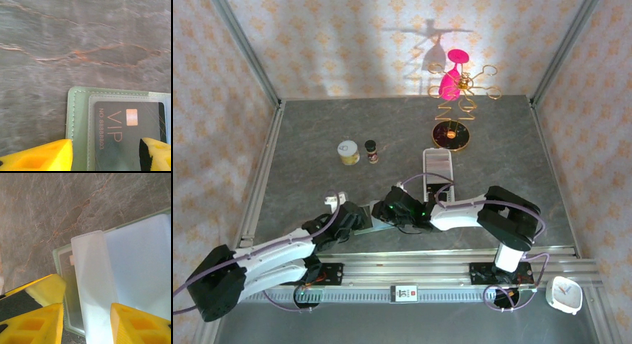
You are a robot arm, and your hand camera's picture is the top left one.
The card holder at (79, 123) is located two centimetres from the end effector's fingertips.
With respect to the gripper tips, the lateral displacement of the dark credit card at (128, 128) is two centimetres to the right.
